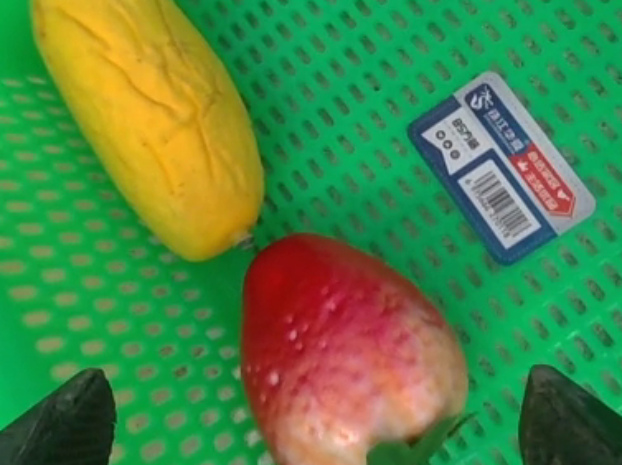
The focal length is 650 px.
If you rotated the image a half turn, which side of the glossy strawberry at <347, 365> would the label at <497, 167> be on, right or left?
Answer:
left
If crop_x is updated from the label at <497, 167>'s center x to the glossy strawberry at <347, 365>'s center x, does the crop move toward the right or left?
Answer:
left
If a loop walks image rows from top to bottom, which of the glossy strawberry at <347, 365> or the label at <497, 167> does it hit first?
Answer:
the label
